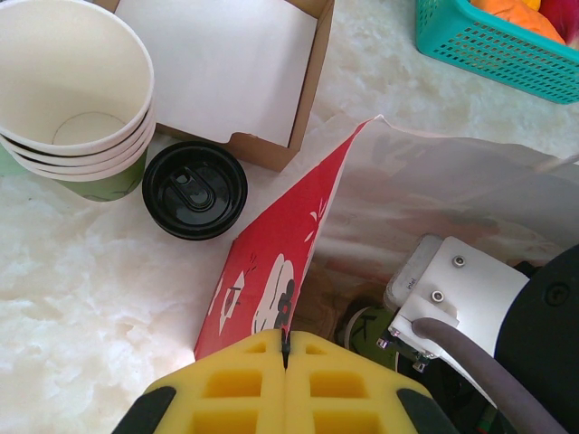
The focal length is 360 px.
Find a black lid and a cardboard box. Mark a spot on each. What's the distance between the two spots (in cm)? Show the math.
Black lid: pixel (194, 183), depth ~ 32.8 cm
Cardboard box: pixel (250, 148), depth ~ 33.5 cm
Offset across the image ~ 6.1 cm
Depth offset = 33.5 - 32.8 = 0.7 cm
Distance = sqrt(offset across the image**2 + depth offset**2) = sqrt(6.1**2 + 0.7**2) = 6.1 cm
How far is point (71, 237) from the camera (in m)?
0.30
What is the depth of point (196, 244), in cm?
33.6
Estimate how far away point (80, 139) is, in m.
0.27
